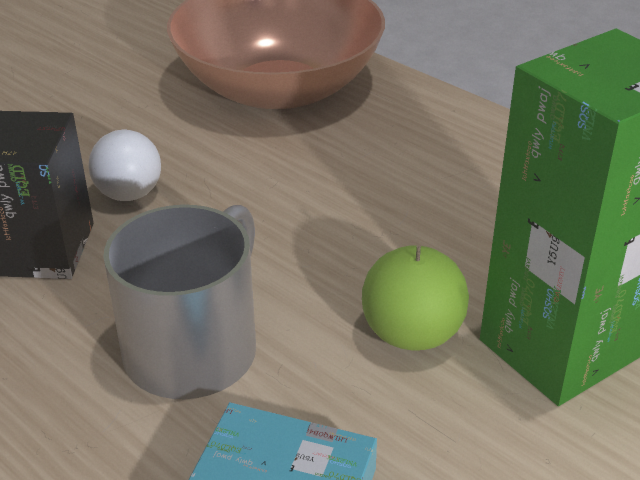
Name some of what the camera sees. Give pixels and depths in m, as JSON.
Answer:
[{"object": "bowl", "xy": [276, 47], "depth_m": 0.910}, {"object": "mug", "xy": [189, 323], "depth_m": 0.544}]

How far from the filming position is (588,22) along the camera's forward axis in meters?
2.941

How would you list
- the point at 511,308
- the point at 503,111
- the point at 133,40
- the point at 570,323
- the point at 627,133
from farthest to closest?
the point at 133,40, the point at 503,111, the point at 511,308, the point at 570,323, the point at 627,133

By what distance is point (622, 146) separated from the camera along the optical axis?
46.6 cm

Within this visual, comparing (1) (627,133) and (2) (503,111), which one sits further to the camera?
(2) (503,111)

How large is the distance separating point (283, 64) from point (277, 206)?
21.3 centimetres

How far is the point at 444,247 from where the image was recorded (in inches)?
27.22

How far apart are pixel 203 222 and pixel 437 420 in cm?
18.3

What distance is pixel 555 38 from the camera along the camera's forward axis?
2860 millimetres

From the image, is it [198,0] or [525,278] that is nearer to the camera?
[525,278]

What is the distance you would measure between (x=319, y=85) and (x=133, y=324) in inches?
12.17

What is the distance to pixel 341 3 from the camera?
0.894 metres

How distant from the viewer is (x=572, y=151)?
1.595 ft

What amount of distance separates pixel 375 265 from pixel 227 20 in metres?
0.391

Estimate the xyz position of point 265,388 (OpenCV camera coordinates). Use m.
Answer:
(-0.033, 0.089, 0.587)

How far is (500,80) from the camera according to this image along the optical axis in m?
2.667

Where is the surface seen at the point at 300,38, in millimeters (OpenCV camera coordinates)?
(-18, -187, 910)

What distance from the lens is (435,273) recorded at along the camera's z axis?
57.9cm
